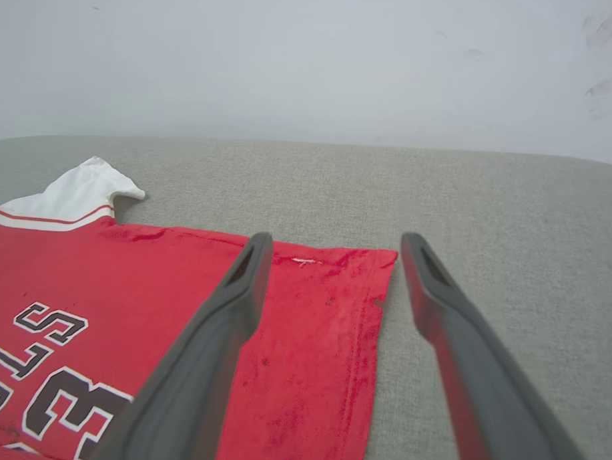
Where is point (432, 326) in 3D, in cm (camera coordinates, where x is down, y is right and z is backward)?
(2.4, 3.2, -8.1)

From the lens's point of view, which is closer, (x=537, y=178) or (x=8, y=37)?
(x=537, y=178)

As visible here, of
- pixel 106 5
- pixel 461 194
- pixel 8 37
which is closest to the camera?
pixel 461 194

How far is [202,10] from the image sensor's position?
1.804 ft

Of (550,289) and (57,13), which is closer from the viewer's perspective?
(550,289)

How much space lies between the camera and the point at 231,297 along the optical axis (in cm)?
8.4

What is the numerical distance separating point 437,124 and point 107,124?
728 millimetres

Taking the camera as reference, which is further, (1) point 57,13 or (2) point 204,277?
(1) point 57,13

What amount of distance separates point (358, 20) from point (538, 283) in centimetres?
45.8

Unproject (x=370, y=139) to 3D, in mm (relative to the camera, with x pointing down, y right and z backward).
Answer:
(-176, 125, -625)

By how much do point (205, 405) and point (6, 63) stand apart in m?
1.025

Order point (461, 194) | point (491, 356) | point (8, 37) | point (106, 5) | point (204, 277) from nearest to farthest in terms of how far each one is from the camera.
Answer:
point (491, 356)
point (204, 277)
point (461, 194)
point (106, 5)
point (8, 37)

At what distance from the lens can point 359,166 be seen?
396 mm

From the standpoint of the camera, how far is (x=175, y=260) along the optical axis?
30.6 centimetres

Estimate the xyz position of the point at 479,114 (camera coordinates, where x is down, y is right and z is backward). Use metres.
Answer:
(-0.199, 0.299, -0.537)

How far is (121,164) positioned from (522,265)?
492mm

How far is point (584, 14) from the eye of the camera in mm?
405

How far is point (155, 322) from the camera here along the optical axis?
0.263 meters

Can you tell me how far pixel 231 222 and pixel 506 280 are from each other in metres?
0.255

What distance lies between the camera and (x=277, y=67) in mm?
581

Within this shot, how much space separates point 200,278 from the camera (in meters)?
0.286

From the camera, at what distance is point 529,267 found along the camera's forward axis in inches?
10.05

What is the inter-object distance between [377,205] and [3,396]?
335 mm
